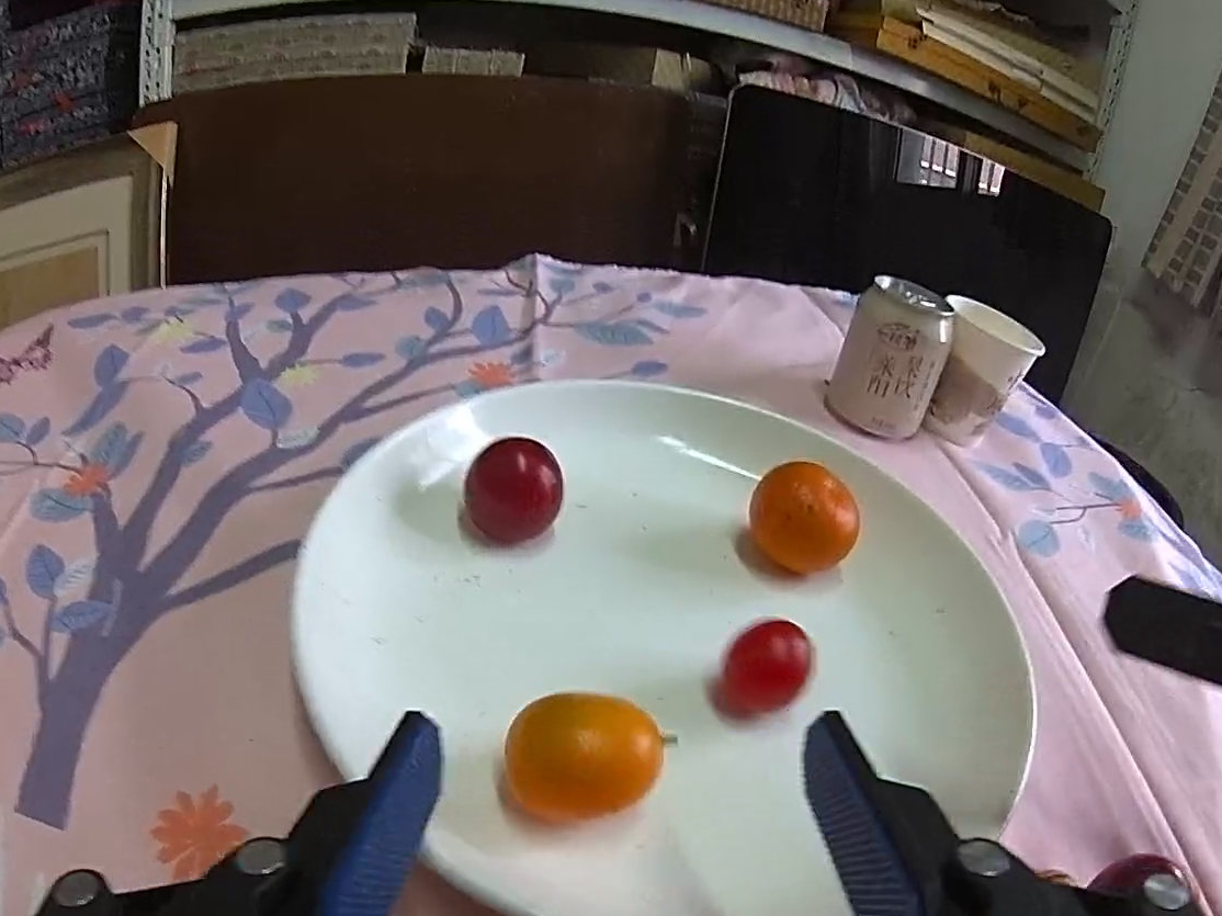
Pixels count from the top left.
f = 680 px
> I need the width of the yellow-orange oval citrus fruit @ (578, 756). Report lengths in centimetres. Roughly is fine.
around 4 cm
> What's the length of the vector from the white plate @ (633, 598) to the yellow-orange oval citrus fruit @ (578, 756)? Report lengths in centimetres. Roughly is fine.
around 10 cm
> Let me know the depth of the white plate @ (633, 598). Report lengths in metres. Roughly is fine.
around 0.25 m
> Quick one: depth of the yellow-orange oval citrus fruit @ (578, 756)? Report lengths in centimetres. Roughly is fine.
around 16 cm
